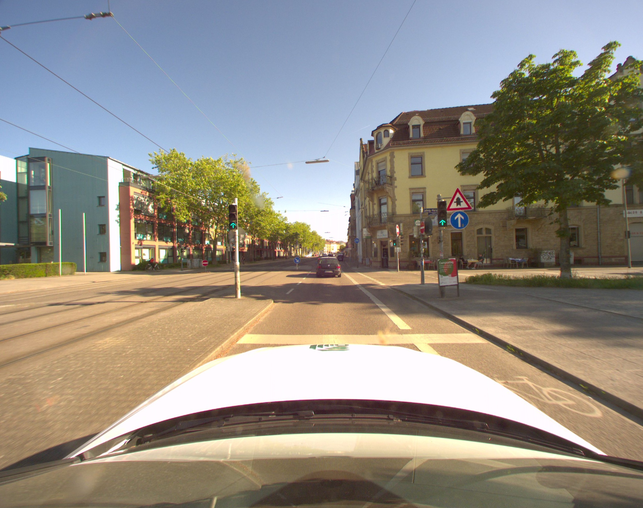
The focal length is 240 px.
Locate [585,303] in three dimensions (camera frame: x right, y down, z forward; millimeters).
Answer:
(6440, 1259, 5969)

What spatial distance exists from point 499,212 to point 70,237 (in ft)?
151

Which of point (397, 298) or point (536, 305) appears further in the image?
point (397, 298)

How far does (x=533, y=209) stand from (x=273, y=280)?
76.2 feet

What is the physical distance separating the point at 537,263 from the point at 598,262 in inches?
213

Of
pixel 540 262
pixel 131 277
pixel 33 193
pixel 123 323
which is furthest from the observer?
pixel 33 193

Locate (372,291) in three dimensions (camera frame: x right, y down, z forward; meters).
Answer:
(1.99, 1.60, 10.16)

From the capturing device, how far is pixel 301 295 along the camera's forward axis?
9119 millimetres

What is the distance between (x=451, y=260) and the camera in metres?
21.0

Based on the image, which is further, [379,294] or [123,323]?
[379,294]

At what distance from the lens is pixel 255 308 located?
646 cm

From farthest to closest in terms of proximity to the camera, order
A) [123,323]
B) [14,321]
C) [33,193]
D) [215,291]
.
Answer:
[33,193], [215,291], [14,321], [123,323]

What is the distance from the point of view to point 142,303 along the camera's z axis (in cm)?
811

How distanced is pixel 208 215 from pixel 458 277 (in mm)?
35603

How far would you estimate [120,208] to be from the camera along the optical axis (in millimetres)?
28995

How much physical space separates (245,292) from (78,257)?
103ft

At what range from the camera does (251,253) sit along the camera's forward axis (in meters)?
66.5

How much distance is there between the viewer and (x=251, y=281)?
14075 millimetres

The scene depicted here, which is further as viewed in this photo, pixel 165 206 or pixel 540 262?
pixel 165 206

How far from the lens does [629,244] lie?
20.5 meters

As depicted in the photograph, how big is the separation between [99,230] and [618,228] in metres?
51.9

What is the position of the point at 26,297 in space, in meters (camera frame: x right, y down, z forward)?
(-13.32, 1.98, 10.69)

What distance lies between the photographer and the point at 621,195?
2038 cm
